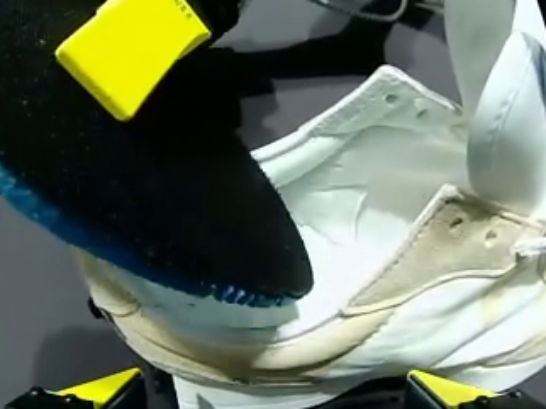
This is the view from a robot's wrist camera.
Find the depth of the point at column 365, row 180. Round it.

Estimated at 15 cm.

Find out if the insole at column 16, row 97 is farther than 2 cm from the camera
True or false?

true

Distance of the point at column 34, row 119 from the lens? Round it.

I'd estimate 4 cm.

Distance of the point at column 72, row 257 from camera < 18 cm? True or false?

false

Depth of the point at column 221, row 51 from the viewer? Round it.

The point at column 221, row 51 sits about 42 cm away.

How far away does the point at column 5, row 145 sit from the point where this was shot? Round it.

It's roughly 4 cm from the lens.

